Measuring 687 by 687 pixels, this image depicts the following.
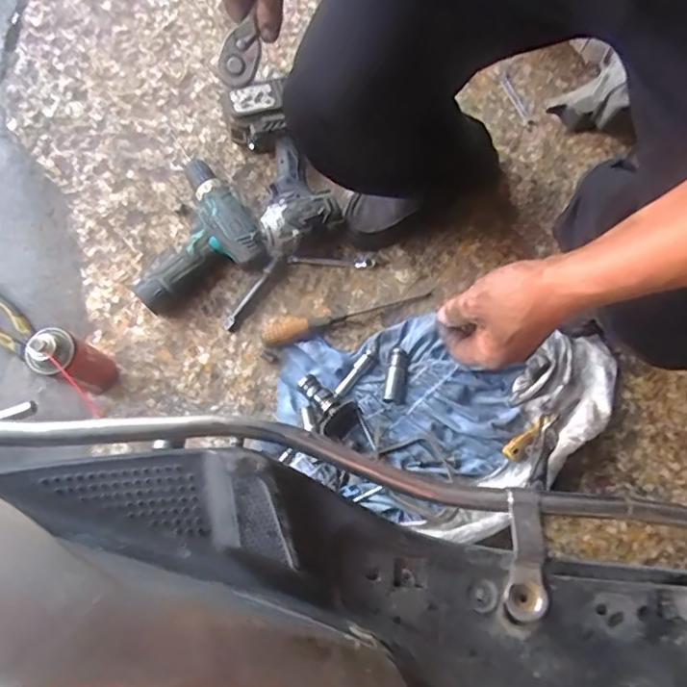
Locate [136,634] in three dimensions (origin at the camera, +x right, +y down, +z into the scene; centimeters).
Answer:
(-9.5, 13.4, 28.3)

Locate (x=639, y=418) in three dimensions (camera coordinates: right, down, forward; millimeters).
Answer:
(406, 102, 848)

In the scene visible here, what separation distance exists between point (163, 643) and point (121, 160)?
2.730 ft

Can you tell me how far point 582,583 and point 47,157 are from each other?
0.932 meters

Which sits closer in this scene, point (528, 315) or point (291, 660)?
point (291, 660)

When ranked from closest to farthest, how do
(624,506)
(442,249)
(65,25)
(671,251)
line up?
(671,251) → (624,506) → (442,249) → (65,25)

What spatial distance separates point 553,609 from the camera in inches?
19.27

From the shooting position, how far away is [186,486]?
16.60 inches

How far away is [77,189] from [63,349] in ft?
1.059

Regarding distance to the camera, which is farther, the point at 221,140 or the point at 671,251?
the point at 221,140

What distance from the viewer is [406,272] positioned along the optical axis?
905 mm

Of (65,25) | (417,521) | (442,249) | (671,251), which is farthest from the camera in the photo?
(65,25)

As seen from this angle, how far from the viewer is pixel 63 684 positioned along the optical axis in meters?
0.257

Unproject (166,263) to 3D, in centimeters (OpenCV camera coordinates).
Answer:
(-25.6, -11.7, 89.6)

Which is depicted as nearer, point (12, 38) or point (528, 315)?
point (528, 315)

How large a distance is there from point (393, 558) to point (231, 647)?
182 mm

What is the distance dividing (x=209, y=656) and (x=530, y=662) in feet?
0.933

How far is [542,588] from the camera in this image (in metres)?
0.483

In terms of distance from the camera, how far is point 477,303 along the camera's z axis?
461 mm

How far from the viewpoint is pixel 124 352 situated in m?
0.889

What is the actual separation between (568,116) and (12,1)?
36.36 inches

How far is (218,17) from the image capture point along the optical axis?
99.9 cm

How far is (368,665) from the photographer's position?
39.3cm
